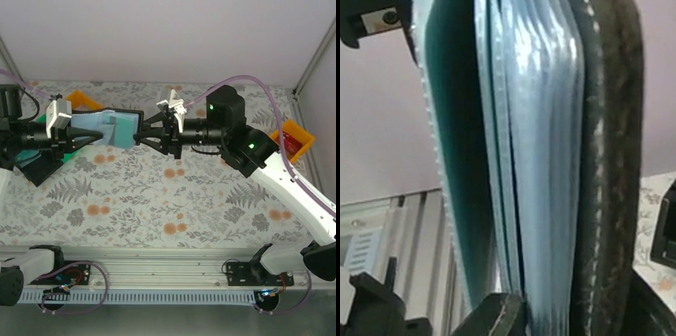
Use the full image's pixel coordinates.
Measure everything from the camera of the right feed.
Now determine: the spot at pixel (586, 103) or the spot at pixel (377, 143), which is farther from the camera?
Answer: The spot at pixel (377, 143)
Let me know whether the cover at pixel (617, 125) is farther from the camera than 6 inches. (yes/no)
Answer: No
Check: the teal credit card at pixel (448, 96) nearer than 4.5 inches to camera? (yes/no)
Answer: Yes
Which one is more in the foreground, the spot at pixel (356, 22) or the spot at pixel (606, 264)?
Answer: The spot at pixel (606, 264)
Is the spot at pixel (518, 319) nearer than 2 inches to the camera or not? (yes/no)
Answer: No
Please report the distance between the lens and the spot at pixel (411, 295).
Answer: 26.8 inches
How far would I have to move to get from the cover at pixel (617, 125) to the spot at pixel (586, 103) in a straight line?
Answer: 0.2 inches
